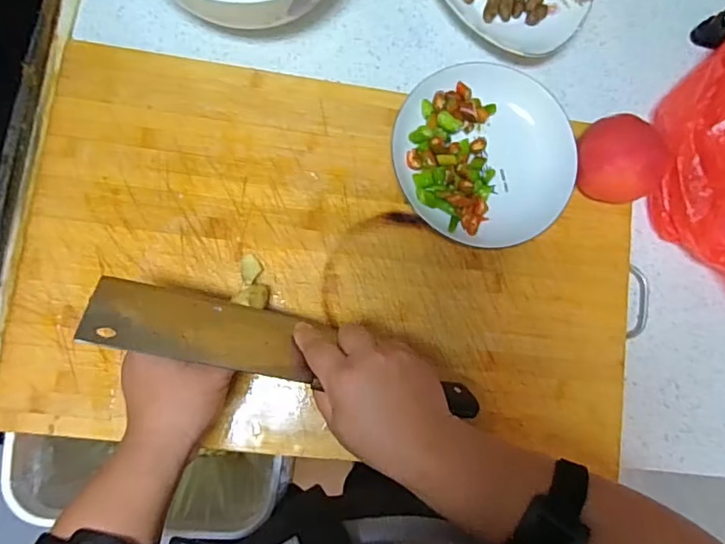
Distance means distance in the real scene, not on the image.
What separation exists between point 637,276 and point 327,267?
1.042 feet

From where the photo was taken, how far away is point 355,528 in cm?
38.5

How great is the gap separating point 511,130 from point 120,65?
372 mm

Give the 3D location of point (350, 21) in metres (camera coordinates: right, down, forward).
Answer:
(-0.012, -0.257, 0.550)

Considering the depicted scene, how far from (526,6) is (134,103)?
1.326 ft

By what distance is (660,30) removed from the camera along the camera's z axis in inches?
22.90

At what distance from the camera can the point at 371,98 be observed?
524 millimetres

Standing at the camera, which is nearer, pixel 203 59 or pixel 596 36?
pixel 203 59

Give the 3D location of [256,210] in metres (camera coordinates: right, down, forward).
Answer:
(-0.098, -0.057, 0.499)

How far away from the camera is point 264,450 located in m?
0.470

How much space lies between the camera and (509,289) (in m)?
0.508

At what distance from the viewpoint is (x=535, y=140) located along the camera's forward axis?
50.4cm

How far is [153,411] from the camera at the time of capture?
0.366 m

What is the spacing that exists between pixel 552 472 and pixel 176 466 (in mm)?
243

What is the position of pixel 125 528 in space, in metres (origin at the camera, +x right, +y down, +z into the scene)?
(-0.140, 0.152, 0.322)

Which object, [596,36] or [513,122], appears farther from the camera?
[596,36]

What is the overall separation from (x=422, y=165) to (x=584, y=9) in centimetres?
24.3

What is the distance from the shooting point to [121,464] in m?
0.347

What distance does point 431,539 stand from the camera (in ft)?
1.253

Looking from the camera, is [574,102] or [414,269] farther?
[574,102]

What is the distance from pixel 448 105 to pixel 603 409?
0.326 m
